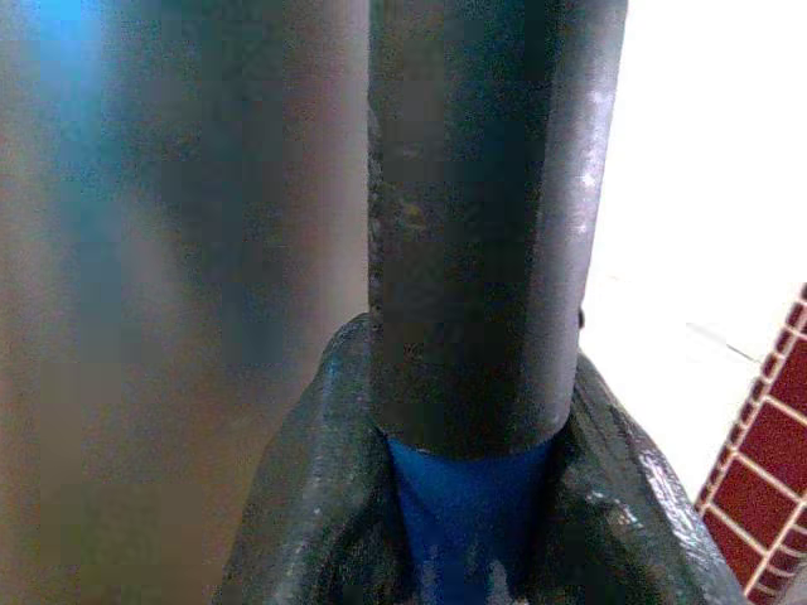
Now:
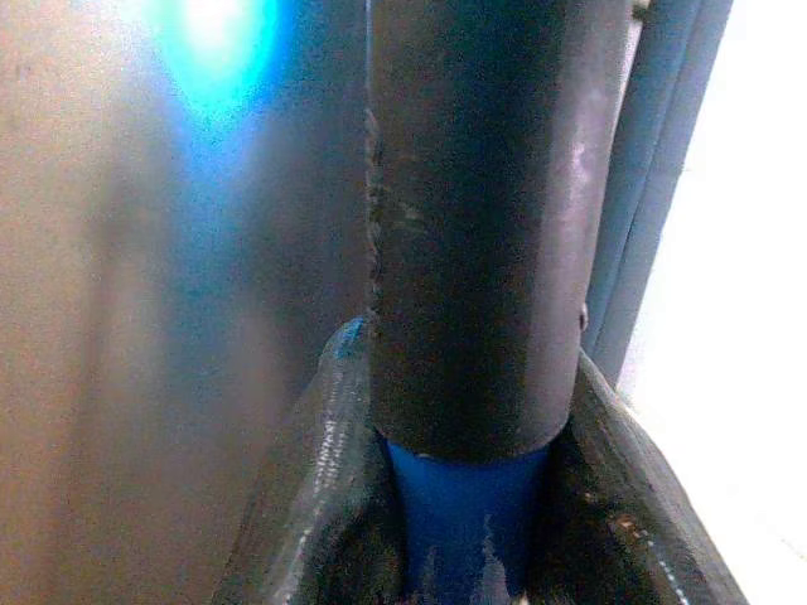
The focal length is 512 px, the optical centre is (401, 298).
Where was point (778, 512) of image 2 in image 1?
[656, 302]
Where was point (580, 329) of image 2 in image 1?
on the gripper
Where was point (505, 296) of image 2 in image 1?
on the gripper
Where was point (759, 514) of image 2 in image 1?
[643, 308]
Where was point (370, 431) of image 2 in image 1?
on the gripper
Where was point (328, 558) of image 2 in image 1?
on the gripper
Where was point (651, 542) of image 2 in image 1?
on the gripper
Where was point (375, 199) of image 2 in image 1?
on the gripper
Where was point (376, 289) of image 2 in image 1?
on the gripper
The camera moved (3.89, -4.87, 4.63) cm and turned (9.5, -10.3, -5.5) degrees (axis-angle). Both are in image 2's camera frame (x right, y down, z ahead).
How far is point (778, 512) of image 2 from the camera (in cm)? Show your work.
Same point in image 1: (656, 302)
Lens distortion: small
Corrected for the turn = (656, 302) rotated by (-9.5, 10.3, 5.5) degrees = (785, 427)
Parallax in y = 427 - 512 = -85 px
Pixels from centre = 427 - 298 = 129 px
Depth = (focal length × move down - pixels from centre × move ahead) / parallax = (512 × (-4.87) - 129 × 4.63) / (-85) = (-2493.44 - 597.27) / (-85) = -3090.71 / (-85) = 36.4 cm
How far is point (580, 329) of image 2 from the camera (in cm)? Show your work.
Same point in image 1: it moves with the camera, so can't triangulate
Estimated depth ≈ 6.0 cm
